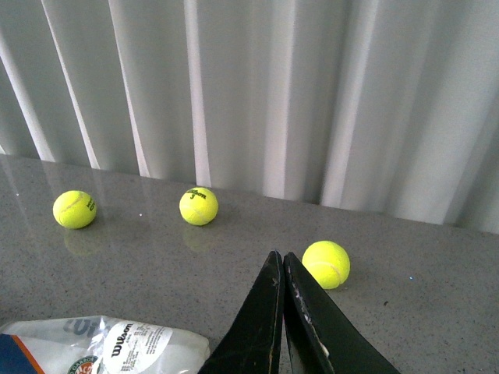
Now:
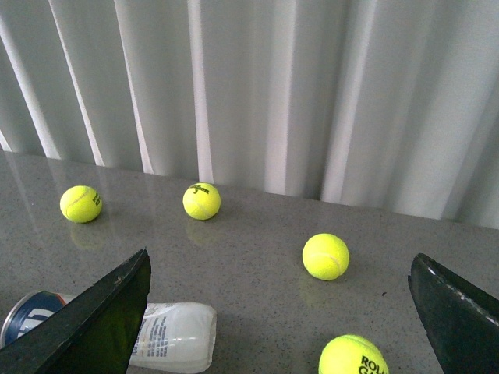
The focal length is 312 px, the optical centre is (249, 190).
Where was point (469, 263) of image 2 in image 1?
[473, 270]
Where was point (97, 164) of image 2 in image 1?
[93, 166]
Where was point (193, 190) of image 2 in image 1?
[190, 195]
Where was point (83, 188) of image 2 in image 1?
[77, 194]
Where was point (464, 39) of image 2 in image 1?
[468, 40]
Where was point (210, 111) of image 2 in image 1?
[207, 114]
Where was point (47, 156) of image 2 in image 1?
[42, 158]
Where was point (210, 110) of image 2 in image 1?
[208, 112]
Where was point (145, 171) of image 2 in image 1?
[141, 174]
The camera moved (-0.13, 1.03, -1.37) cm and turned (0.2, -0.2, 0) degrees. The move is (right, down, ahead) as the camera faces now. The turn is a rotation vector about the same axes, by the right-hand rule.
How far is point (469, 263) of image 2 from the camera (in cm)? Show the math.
Same point in image 1: (473, 270)
Lens distortion: small
Corrected for the turn = (473, 270) rotated by (-0.2, 0.2, 0) degrees = (475, 271)
Shift in y = 271 - 263 = 8 px, too small to triangulate
Estimated depth: about 50.7 cm
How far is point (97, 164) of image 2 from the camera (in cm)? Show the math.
Same point in image 1: (93, 166)
Lens distortion: small
Corrected for the turn = (93, 166) rotated by (-0.2, 0.2, 0) degrees = (94, 167)
Shift in x = 94 - 97 = -3 px, too small to triangulate
Estimated depth: about 76.9 cm
